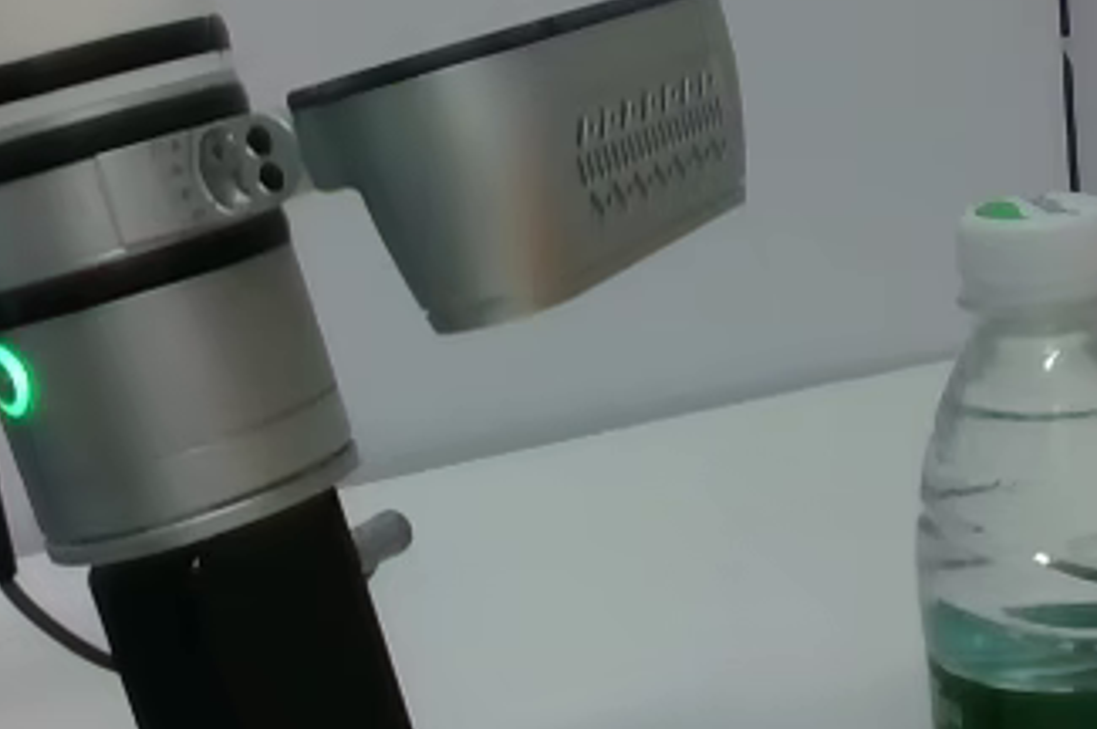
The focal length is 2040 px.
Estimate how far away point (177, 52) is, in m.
0.346
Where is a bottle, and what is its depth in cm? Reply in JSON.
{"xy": [1058, 521], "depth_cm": 42.2}
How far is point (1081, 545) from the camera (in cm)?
42.2
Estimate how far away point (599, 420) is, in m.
0.912
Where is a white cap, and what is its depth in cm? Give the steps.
Location: (1027, 251)
Endpoints: (1031, 199), (1042, 306)
Span in pixels = sqrt((1042 - 1031)^2 + (306 - 199)^2) = 108 px
Real span: about 2.2 cm
Depth = focal length * real span / span in pixels = 2040 * 2.2 / 108 = 41.6 cm
